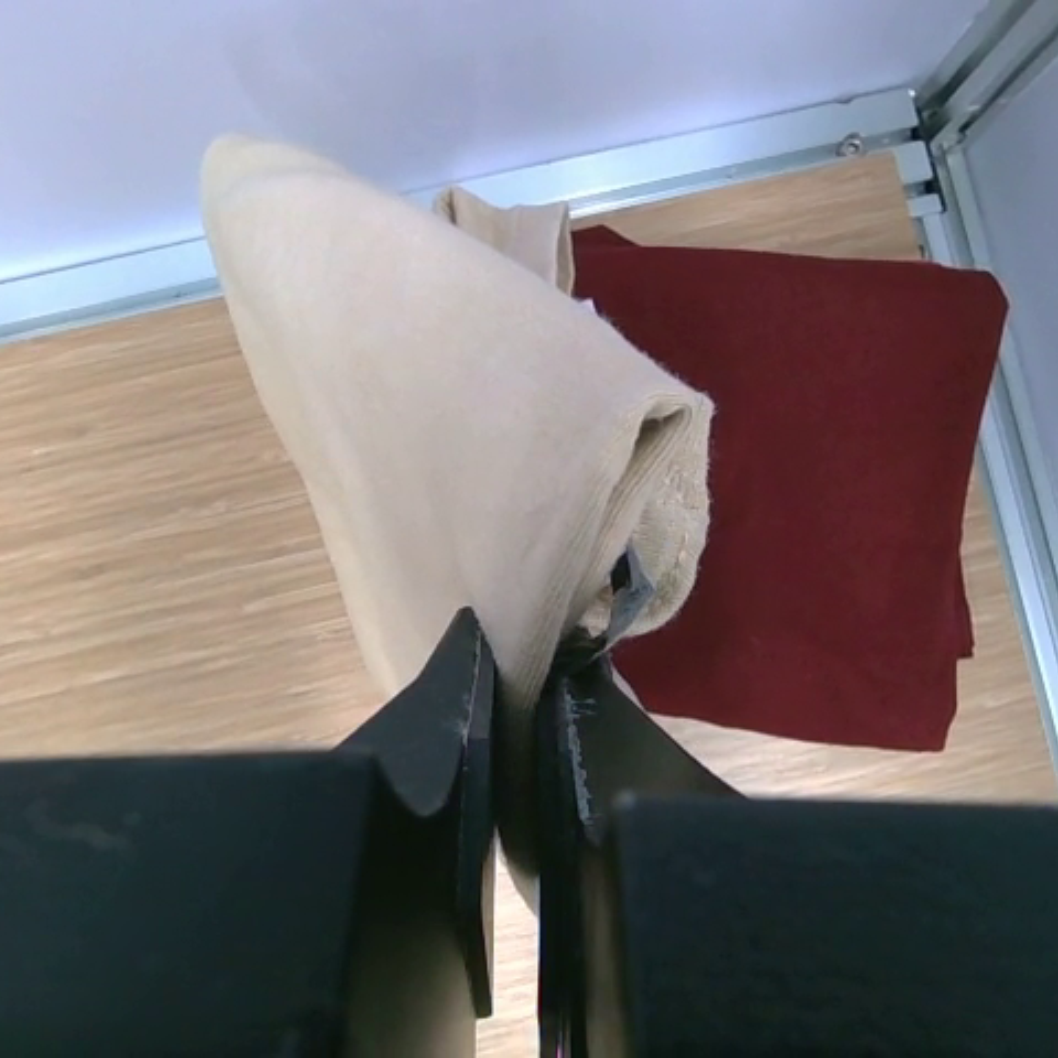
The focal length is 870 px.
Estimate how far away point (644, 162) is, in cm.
45.0
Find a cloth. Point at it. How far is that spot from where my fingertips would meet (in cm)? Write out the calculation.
Where the fingertips would meet: at (520, 632), depth ≈ 14.9 cm
Cloth: at (821, 629), depth ≈ 37.5 cm
Forward = object depth - fingertip depth = 37.5 - 14.9 = 22.6 cm
Right of the fingertips ≈ 12.6 cm
Down from the fingertips ≈ 2.6 cm
Distance = sqrt(forward^2 + right^2 + down^2) = sqrt(22.6^2 + 12.6^2 + 2.6^2) = 26.0 cm
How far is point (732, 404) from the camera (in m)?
0.380
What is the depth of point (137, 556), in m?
0.417
